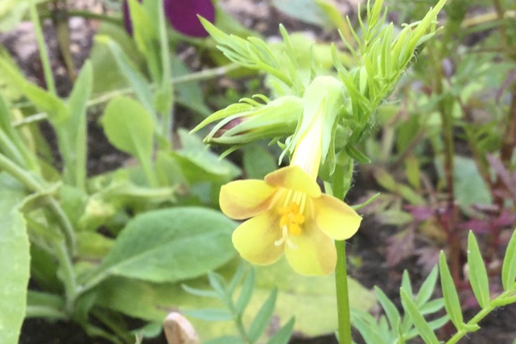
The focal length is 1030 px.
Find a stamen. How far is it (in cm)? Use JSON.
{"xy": [291, 217], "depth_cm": 21.1}
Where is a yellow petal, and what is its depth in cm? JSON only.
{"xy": [245, 198], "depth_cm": 20.4}
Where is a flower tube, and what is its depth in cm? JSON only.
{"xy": [292, 205], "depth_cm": 21.1}
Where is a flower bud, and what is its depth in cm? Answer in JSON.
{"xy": [254, 121], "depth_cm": 20.4}
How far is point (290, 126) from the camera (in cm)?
20.9
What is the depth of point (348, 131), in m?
0.212
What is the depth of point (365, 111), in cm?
21.1
